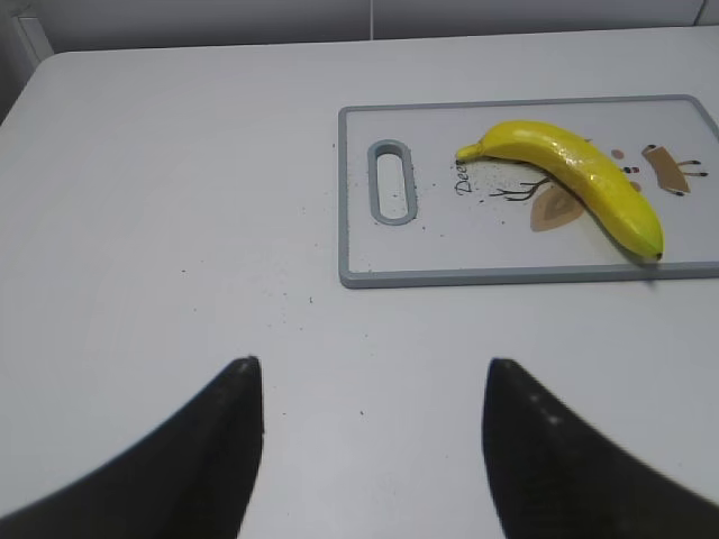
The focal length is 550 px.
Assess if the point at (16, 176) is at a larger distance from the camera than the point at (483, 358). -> yep
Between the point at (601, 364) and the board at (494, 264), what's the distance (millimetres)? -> 104
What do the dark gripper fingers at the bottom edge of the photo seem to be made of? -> Black plastic or rubber
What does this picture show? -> A yellow banana lies on a grey-edged cutting board on a white surface, with two dark gripper fingers at the bottom.
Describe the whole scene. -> A white, lightly speckled surface fills most of the view, and two dark gripper fingers reach in from the bottom edge. Toward the upper right is a light cutting board with a grey rim, a handle slot and a printed brown design. A yellow banana lies across the printed part of the board.
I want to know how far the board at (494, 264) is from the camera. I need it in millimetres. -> 430
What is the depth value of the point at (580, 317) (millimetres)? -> 403
